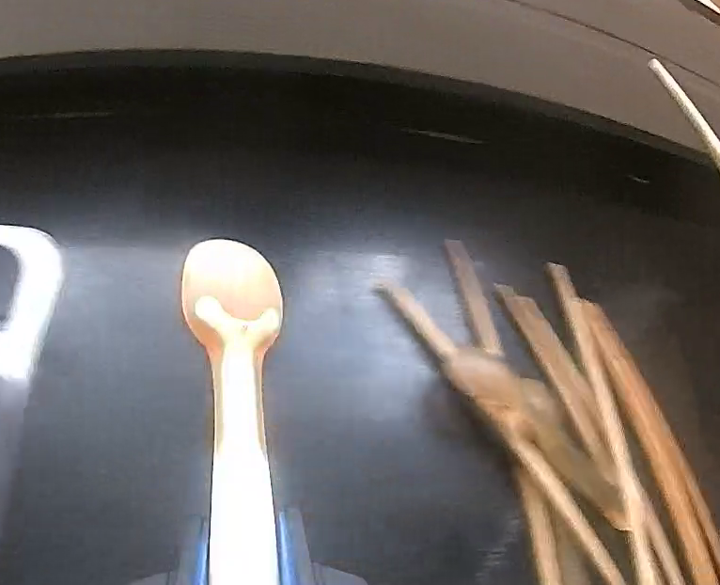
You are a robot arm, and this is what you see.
What depth would a depth sensor at the camera report for the surface at 650,180, in millimetres?
486
For the surface at 53,339 and the surface at 93,521, whose distance to the camera is larger?
surface at 53,339
Nearer to camera: the surface at 12,482, or the surface at 687,520?
surface at 12,482
Report the depth value at the surface at 91,38. Give it in millimetres.
312
At what distance from the camera does the surface at 277,528 appear, in millimetres?
110
